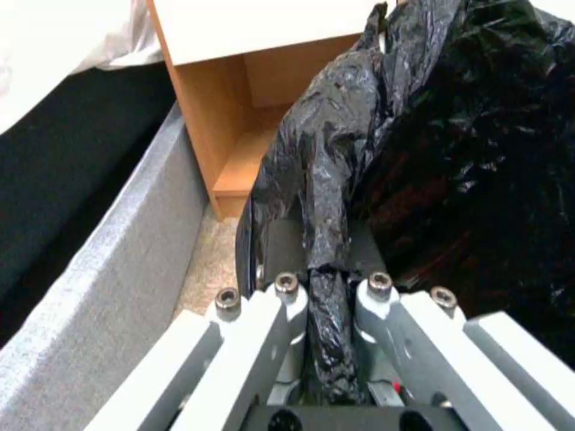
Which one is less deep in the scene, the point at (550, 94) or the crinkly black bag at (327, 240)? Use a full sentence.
In this photo, of the point at (550, 94) and the crinkly black bag at (327, 240), the one closer to the camera is the crinkly black bag at (327, 240).
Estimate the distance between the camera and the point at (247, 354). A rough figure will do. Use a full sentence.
The point at (247, 354) lies at roughly 71mm from the camera.
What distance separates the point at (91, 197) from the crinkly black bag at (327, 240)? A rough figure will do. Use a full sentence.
The actual distance between the point at (91, 197) and the crinkly black bag at (327, 240) is close to 447mm.
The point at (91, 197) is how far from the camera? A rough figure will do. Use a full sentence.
The distance between the camera and the point at (91, 197) comes out to 428mm.
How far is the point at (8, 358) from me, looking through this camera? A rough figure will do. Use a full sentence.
Along the camera's viewing axis, the point at (8, 358) is 307mm out.
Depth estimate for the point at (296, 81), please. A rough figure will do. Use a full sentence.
The distance between the camera and the point at (296, 81) comes out to 793mm.
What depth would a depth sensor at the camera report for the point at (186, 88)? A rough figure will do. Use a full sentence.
The point at (186, 88) lies at roughly 535mm from the camera.
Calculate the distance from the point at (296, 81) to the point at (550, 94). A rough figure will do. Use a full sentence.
From the point at (296, 81) to the point at (550, 94) it is 689mm.
